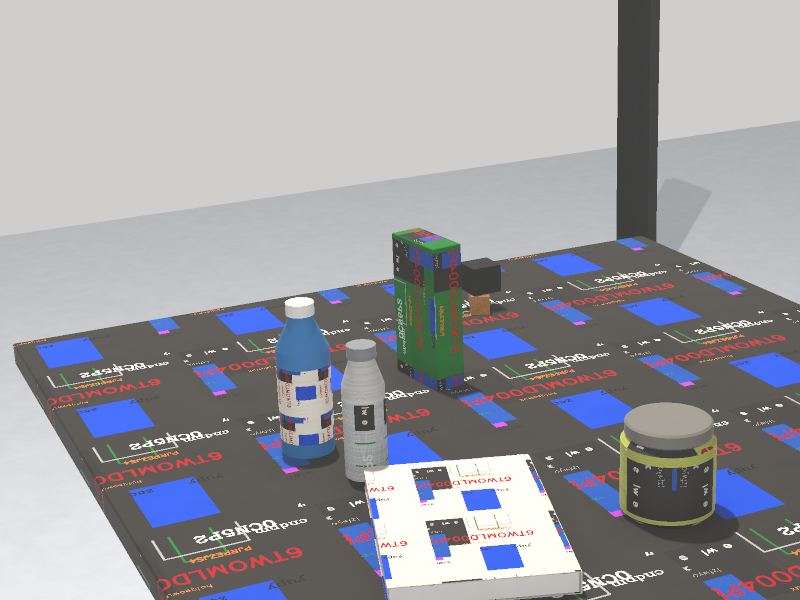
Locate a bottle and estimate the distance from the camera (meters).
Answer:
(304,384), 1.544 meters

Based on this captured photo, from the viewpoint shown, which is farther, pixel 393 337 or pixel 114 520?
pixel 393 337

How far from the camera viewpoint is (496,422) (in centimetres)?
164.2

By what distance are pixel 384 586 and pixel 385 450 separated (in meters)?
0.228

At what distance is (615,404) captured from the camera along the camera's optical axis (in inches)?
66.02

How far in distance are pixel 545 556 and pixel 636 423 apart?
0.544ft

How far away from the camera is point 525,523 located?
1.365 meters

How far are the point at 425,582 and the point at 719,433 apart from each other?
461 mm

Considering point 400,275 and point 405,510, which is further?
point 400,275

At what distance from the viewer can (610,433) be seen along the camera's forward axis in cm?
160.2

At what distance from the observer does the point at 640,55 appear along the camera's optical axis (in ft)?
15.403

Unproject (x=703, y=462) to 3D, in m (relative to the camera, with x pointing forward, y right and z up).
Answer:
(1.372, 0.277, -0.148)

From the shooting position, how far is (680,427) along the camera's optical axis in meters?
1.377

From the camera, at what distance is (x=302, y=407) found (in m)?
1.552

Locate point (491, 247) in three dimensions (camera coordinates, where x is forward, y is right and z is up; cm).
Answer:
(542.8, 33.0, 19.0)

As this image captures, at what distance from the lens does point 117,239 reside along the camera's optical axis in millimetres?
5722

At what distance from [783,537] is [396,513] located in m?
0.353
